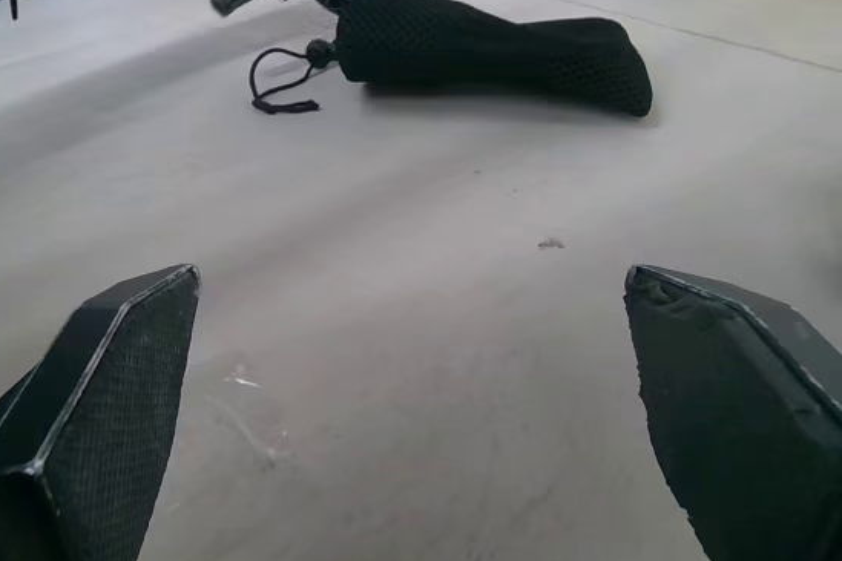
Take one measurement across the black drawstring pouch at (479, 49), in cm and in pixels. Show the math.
True span ≈ 16.7 cm
Edges: (309, 48), (637, 50)
Span in pixels = √((637 - 309)² + (50 - 48)²) = 328 px
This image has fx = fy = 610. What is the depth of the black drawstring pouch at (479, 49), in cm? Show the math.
Depth = focal length · true span / span in pixels = 610 · 16.7 / 328 = 31.1 cm
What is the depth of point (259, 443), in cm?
15.2
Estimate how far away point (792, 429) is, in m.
0.061
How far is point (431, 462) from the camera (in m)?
0.143
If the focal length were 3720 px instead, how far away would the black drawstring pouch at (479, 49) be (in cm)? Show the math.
Depth = focal length · true span / span in pixels = 3720 · 16.7 / 328 = 189.4 cm
